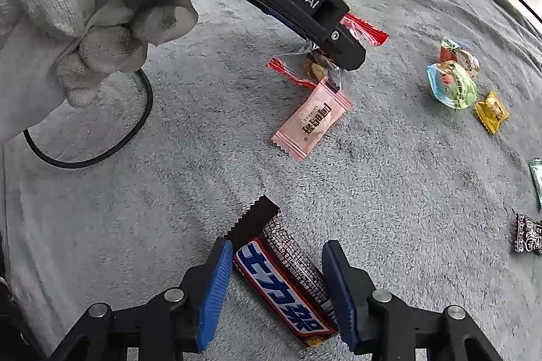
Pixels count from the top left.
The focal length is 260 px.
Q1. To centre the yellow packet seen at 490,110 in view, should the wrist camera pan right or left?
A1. Right

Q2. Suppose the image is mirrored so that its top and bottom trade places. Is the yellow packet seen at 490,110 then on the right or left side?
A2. Right

